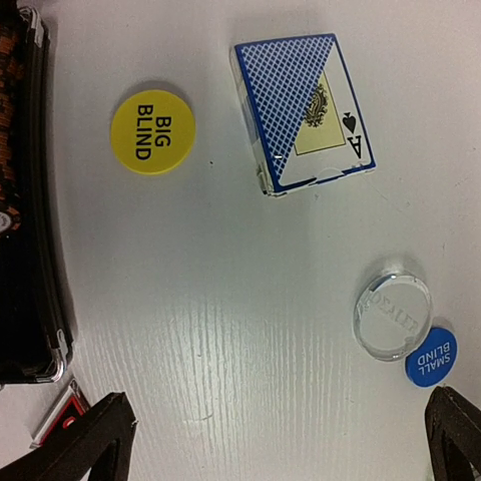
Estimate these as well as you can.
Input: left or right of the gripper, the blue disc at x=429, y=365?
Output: right
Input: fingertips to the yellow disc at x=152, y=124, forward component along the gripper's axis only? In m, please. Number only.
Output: 0.130
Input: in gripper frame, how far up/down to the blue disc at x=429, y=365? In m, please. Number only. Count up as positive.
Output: -0.106
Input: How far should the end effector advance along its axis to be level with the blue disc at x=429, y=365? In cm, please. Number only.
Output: 11.1
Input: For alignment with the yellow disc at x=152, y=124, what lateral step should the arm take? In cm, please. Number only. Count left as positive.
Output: 7.0
